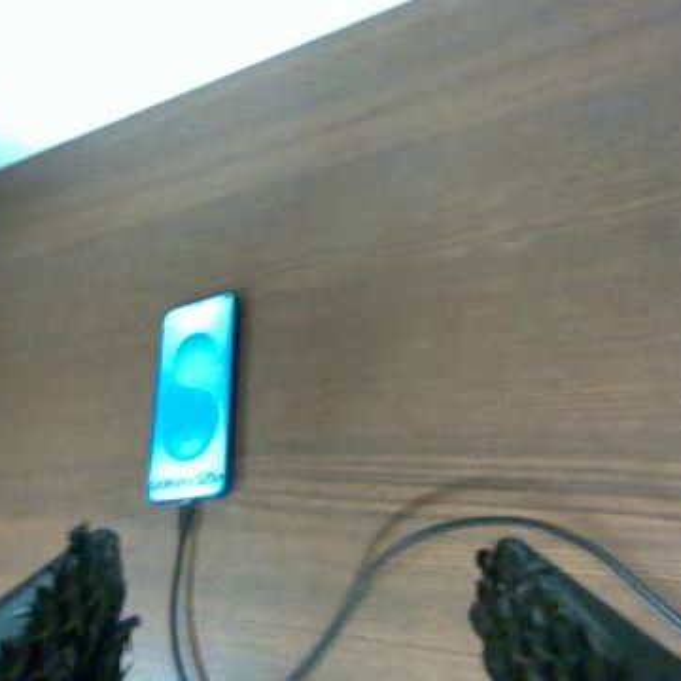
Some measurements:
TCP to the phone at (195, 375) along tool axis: 34.7 cm
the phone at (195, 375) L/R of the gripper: left
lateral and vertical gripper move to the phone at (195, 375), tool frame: left 9.1 cm, down 15.2 cm
